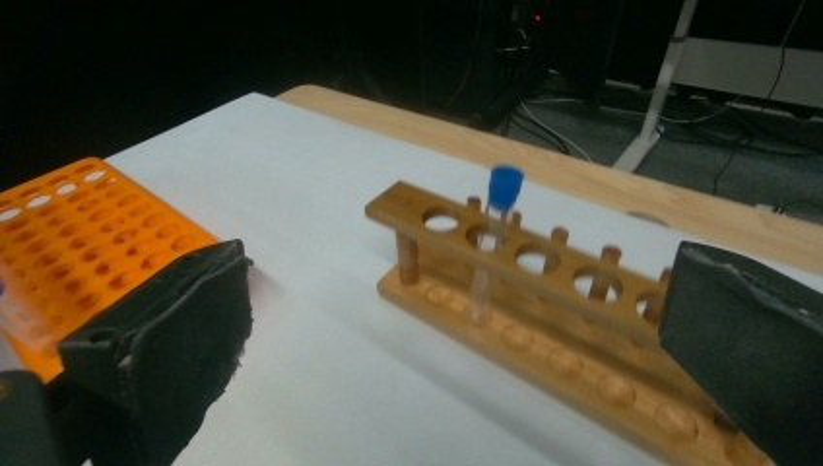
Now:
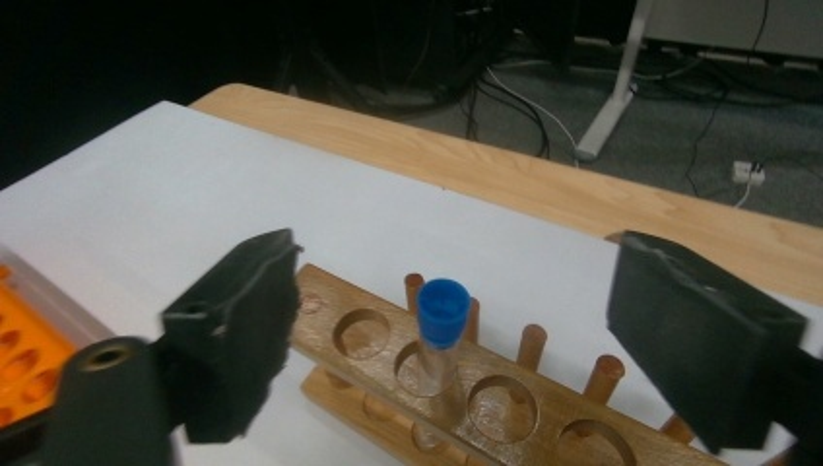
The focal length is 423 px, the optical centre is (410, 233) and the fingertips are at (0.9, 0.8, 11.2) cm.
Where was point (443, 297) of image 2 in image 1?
[506, 174]
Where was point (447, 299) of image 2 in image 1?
[510, 178]
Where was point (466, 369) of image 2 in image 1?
[513, 239]
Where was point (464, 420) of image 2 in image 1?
[512, 263]
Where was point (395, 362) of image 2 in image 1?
[464, 233]
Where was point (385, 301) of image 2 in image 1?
[455, 205]
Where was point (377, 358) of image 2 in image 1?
[451, 231]
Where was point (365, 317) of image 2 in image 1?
[441, 213]
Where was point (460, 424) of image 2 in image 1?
[509, 264]
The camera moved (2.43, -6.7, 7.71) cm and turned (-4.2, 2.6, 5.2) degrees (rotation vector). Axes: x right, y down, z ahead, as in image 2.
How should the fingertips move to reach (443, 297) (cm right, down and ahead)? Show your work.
Match in image 1: (506, 174)
Lens distortion: small
Corrected for the turn = (506, 174) rotated by (4.2, -2.6, -5.2) degrees = (480, 135)
Disparity in y = 135 - 297 = -162 px
Pixels from centre = 135 - 233 = -98 px
Depth = (focal length · move down - pixels from centre · move ahead) / disparity = (423 · (-6.7) - (-98) · 7.71) / (-162) = (-2834.1 - (-755.58)) / (-162) = -2078.52 / (-162) = 12.8 cm
Right of the camera = (x - centre x) · depth / focal length = (443 - 410) · 12.8 / 423 = 1.0 cm
Down from the camera = (y - centre y) · depth / focal length = (297 - 233) · 12.8 / 423 = 1.9 cm
Offset = (right, down, depth) - fingertips = (1.0, 1.9, 12.8) - (0.9, 0.8, 11.2) = (0.1, 1.1, 1.6) cm
Is that point where the fingertips would close? maybe
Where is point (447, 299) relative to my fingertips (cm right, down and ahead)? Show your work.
Match in image 1: (510, 178)
Lens distortion: small
Corrected for the turn = (510, 178) rotated by (4.2, -2.6, -5.2) degrees = (484, 139)
Disparity in y = 139 - 299 = -160 px
Pixels from centre = 139 - 233 = -94 px
Depth = (focal length · move down - pixels from centre · move ahead) / disparity = (423 · (-6.7) - (-94) · 7.71) / (-160) = (-2834.1 - (-724.74)) / (-160) = -2109.36 / (-160) = 13.2 cm
Right of the camera = (x - centre x) · depth / focal length = (447 - 410) · 13.2 / 423 = 1.2 cm
Down from the camera = (y - centre y) · depth / focal length = (299 - 233) · 13.2 / 423 = 2.1 cm
Offset = (right, down, depth) - fingertips = (1.2, 2.1, 13.2) - (0.9, 0.8, 11.2) = (0.3, 1.3, 2.0) cm
Is that point where the fingertips would close? maybe
